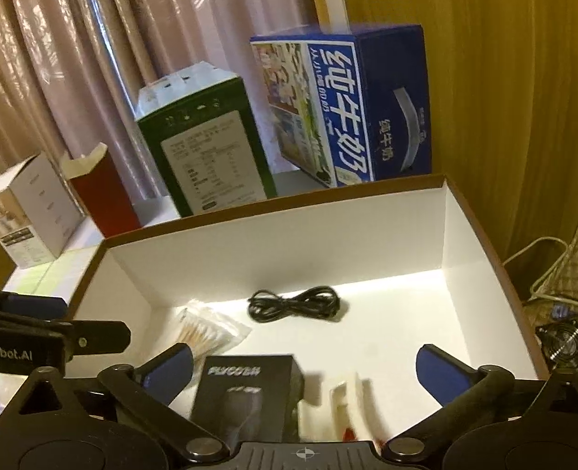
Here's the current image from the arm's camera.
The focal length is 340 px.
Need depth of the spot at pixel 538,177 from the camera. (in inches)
21.4 in.
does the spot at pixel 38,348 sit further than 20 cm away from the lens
No.
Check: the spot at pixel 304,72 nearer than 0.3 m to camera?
No.
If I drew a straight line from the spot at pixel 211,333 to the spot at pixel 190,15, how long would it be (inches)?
47.7 in.
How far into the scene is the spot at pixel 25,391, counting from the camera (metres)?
0.061 m.
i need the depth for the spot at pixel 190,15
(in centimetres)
106.3 cm.
